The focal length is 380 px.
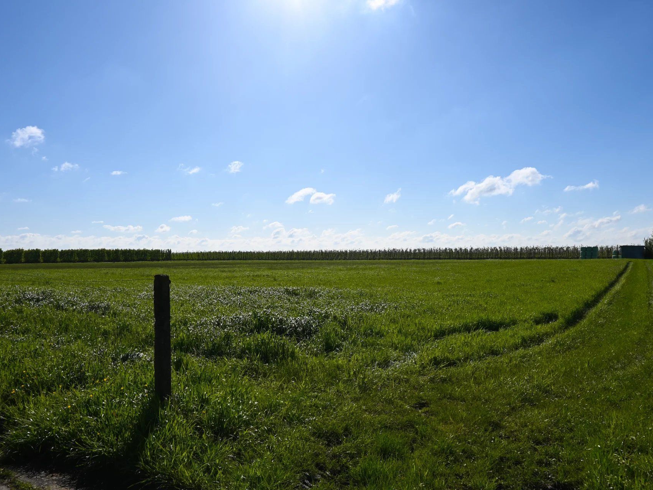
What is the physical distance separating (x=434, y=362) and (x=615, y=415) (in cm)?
340

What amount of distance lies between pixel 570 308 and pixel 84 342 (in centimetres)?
1599

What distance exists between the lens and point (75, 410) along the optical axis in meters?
5.34

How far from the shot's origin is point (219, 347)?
29.3 feet

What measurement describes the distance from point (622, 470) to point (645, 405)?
2.63m

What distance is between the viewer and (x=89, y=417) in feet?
16.5

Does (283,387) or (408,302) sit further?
(408,302)

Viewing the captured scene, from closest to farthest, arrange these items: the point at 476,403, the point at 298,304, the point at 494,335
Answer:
the point at 476,403 → the point at 494,335 → the point at 298,304

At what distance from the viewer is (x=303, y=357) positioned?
843 cm

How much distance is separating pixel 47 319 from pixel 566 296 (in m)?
20.3

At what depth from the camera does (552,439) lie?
519 centimetres

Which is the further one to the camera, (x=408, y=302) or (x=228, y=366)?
(x=408, y=302)

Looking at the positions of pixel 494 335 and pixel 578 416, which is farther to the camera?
pixel 494 335

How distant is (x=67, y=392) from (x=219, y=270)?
40159mm

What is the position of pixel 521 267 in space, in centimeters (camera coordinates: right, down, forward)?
(2288, 264, 4376)

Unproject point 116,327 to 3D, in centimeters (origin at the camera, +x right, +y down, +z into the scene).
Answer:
(-560, 222, 1018)

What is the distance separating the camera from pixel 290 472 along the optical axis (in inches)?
170

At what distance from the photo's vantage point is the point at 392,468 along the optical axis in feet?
14.5

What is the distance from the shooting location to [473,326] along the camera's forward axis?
1157cm

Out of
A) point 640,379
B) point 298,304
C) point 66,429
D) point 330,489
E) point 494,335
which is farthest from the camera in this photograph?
point 298,304

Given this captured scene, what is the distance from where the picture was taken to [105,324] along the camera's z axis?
414 inches

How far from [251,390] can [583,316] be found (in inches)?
526

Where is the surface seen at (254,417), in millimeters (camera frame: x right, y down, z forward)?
(-1035, 2497, 5465)
